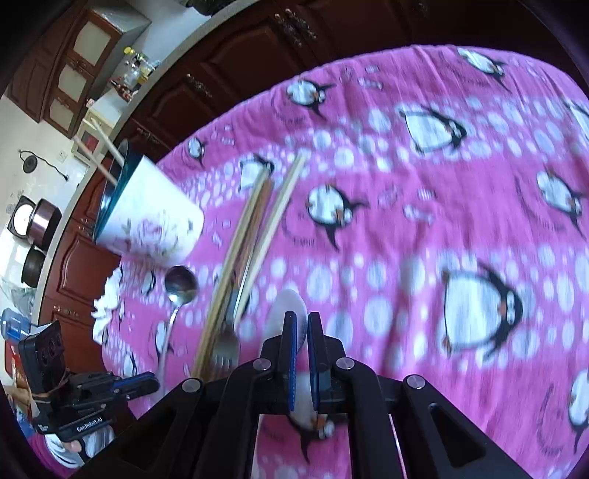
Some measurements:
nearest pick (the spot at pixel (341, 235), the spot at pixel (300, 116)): the spot at pixel (341, 235)
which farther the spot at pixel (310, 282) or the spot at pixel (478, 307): the spot at pixel (310, 282)
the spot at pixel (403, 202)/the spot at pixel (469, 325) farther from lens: the spot at pixel (403, 202)
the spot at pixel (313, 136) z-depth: 203 mm
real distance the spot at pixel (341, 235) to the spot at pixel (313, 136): 119 mm
